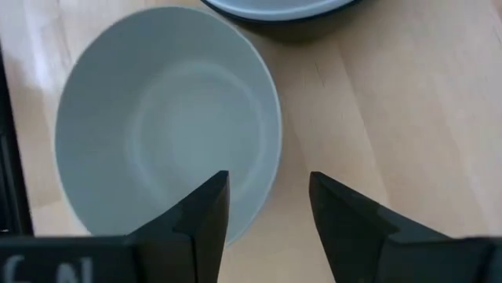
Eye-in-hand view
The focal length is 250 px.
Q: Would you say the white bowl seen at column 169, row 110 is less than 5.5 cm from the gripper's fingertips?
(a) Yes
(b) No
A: (b) No
